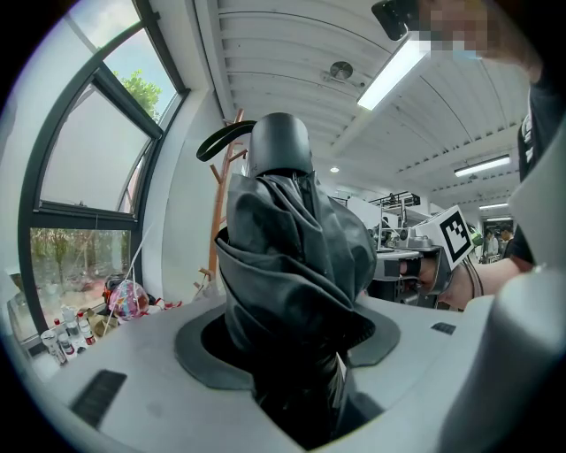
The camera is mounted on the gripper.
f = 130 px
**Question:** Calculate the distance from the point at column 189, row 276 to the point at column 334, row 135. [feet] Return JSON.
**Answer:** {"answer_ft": 9.2}

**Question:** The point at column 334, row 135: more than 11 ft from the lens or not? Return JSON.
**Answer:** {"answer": false}

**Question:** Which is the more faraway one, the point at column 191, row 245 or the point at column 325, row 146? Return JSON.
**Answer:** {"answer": "point at column 325, row 146"}

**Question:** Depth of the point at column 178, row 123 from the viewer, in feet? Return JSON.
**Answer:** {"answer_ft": 2.9}

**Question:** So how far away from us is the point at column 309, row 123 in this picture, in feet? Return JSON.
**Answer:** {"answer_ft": 5.9}

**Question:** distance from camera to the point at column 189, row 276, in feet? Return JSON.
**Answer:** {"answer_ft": 2.9}

